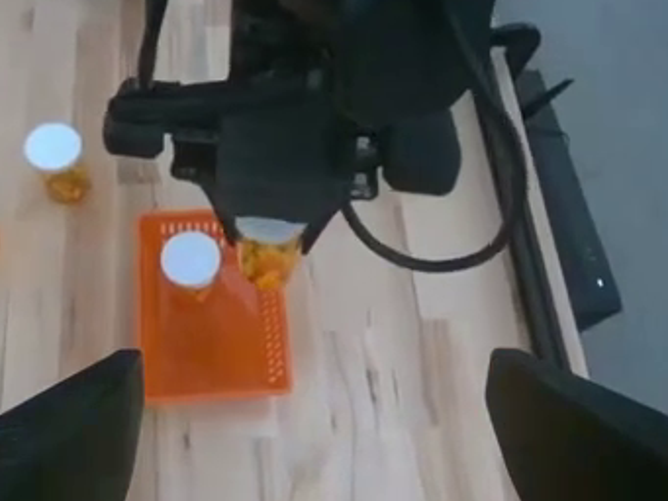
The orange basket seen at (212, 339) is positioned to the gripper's left.
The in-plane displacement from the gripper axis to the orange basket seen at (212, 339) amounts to 5 centimeters to the left and 19 centimeters down.
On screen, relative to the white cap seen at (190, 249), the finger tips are lower.
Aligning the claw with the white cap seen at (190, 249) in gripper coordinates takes 6 centimeters to the left and 11 centimeters down.
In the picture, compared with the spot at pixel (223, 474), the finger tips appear higher.
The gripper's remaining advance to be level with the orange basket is 38 centimeters.
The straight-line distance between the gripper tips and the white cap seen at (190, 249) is 39 centimeters.
